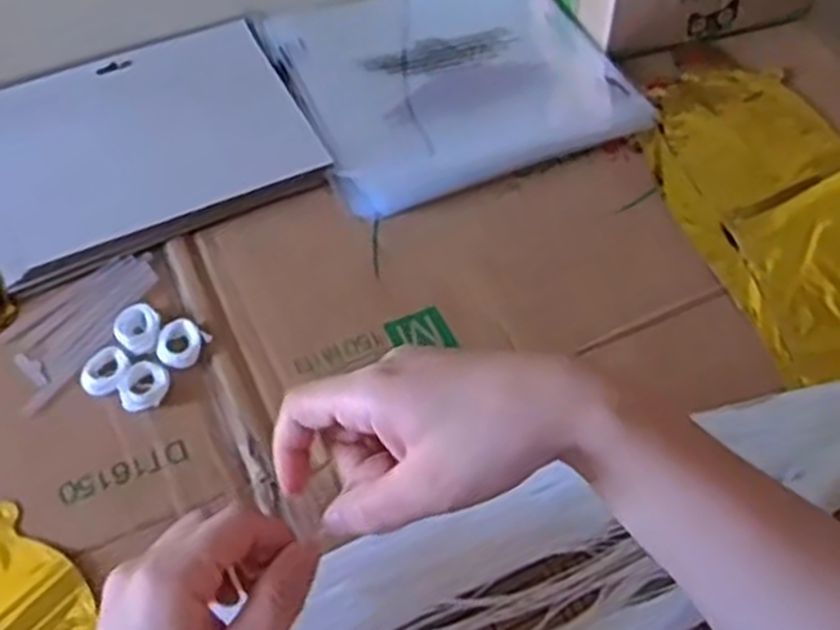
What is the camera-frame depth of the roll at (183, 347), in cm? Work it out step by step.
Opposite edges: (193, 322), (166, 367)
Actual size across the line of sight ≈ 2.9 cm
Size in pixels = √((193 − 166)² + (367 − 322)²) = 52 px
Focal length ≈ 930 px
Depth = focal length × actual size / size in pixels = 930 × 2.9 / 52 = 51.9 cm
